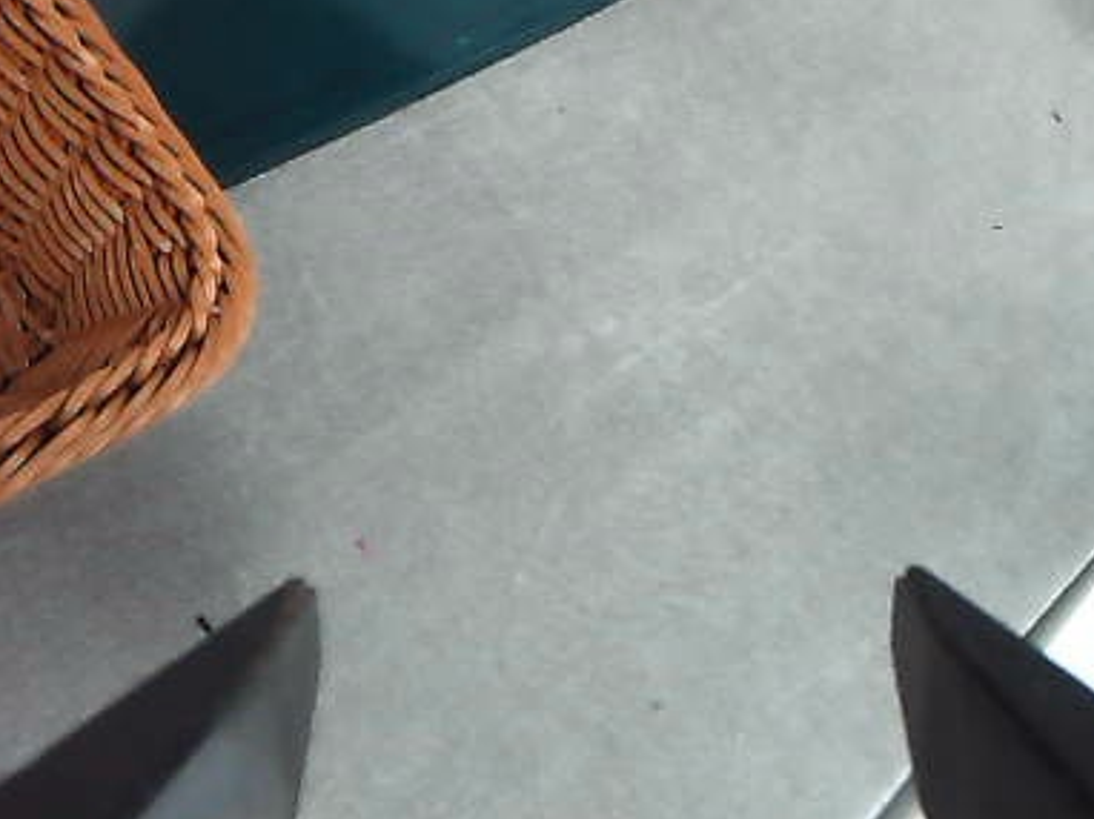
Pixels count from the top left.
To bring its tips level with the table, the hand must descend 9 inches.
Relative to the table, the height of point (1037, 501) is 0 inches.
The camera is 13 inches above the table.
